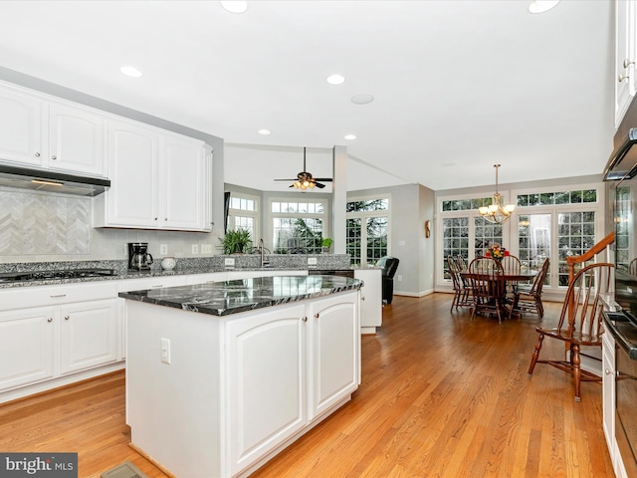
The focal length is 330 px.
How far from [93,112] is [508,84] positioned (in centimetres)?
371

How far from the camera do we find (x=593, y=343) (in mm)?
2434

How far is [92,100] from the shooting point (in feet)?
10.5

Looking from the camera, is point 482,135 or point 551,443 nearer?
point 551,443

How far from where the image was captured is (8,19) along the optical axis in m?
2.13

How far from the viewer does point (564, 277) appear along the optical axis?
684 centimetres

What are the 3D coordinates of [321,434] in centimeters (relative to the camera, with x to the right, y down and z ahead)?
(2, 117, 200)

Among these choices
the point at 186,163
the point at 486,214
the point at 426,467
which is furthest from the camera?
the point at 486,214

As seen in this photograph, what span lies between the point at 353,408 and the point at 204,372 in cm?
128

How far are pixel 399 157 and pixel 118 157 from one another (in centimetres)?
394

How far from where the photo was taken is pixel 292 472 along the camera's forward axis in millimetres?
1665

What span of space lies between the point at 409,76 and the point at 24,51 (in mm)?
2970

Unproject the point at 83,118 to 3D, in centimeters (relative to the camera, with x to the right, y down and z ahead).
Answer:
(-208, -107, 294)

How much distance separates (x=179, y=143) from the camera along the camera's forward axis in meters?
3.71

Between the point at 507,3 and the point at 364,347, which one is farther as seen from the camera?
the point at 364,347

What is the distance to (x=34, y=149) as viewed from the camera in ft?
8.75

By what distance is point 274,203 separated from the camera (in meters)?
9.09

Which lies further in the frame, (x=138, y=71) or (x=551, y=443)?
(x=138, y=71)

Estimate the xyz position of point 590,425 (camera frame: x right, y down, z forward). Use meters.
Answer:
(1.73, 1.19, 2.12)

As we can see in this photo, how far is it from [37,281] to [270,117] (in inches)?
102

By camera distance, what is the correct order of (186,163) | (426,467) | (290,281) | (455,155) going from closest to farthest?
(426,467)
(290,281)
(186,163)
(455,155)

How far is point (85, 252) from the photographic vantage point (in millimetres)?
3209

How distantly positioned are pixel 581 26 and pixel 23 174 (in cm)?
409
